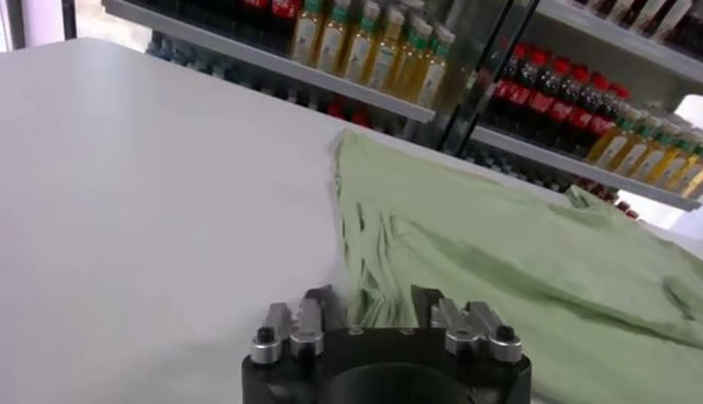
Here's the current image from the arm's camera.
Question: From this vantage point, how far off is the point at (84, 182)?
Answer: 24.1 centimeters

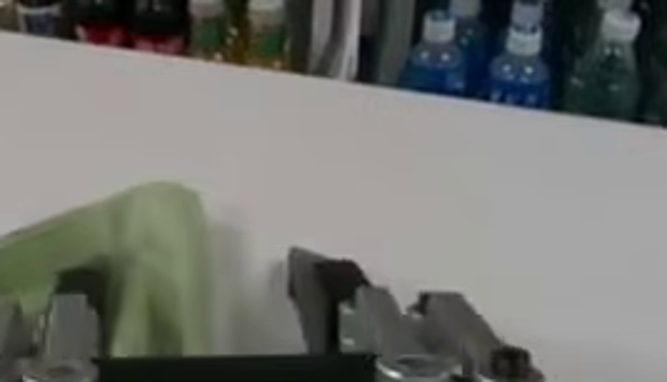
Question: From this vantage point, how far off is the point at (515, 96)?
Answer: 84.7 centimeters

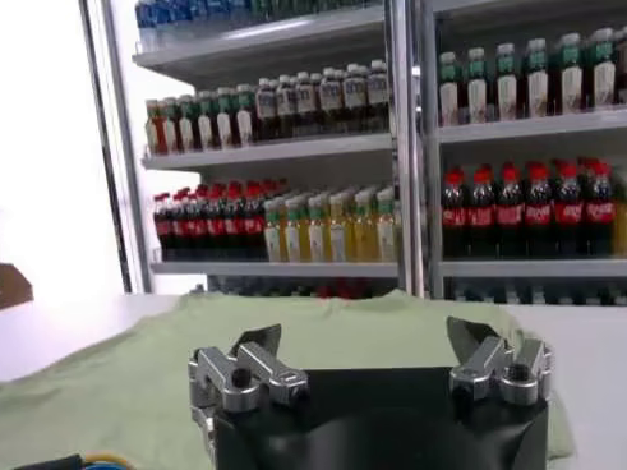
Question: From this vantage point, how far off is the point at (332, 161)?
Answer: 100.0 centimeters

